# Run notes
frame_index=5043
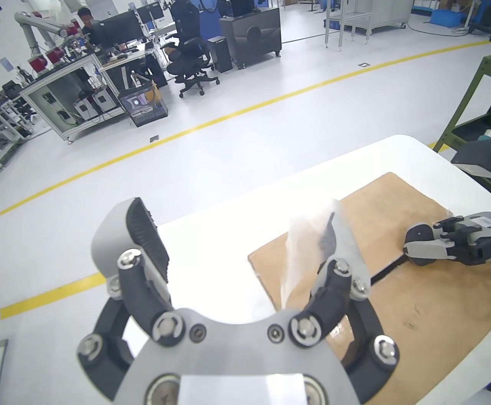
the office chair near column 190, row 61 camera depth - 2.68 meters
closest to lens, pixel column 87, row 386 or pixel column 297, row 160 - Pixel column 87, row 386
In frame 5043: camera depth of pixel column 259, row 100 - 2.34 meters
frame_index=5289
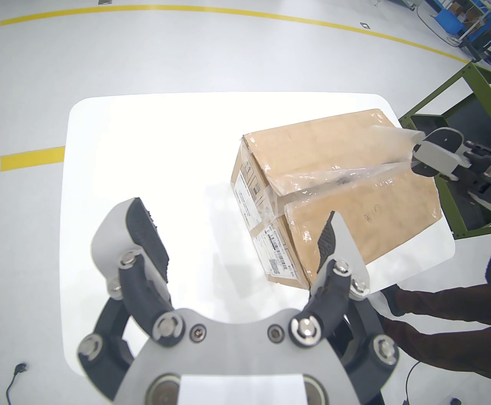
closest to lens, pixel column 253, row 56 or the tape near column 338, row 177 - The tape near column 338, row 177
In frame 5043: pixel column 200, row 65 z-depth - 2.77 meters
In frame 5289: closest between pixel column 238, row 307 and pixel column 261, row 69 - Pixel column 238, row 307
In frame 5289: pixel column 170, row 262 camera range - 0.35 meters
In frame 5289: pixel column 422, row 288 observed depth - 1.13 meters
